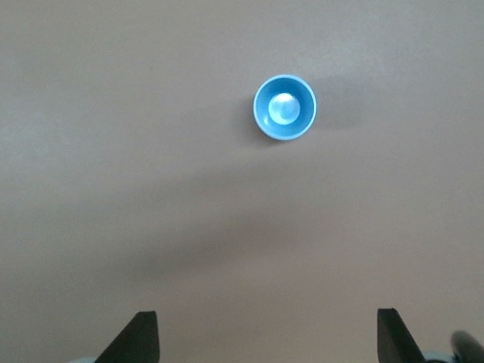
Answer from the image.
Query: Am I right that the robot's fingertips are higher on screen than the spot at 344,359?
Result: Yes.
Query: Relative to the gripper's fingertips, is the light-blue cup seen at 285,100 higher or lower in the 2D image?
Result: The light-blue cup seen at 285,100 is higher in the 2D image.
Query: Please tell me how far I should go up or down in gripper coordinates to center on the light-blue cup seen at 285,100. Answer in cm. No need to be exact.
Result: The TCP, moving up or down in the gripper's frame to center on the light-blue cup seen at 285,100, needs to go 13 cm up.
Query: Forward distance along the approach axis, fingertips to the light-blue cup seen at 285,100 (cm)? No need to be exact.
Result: The light-blue cup seen at 285,100 lies ahead of the gripper tips, along the gripper axis, by 41 cm.
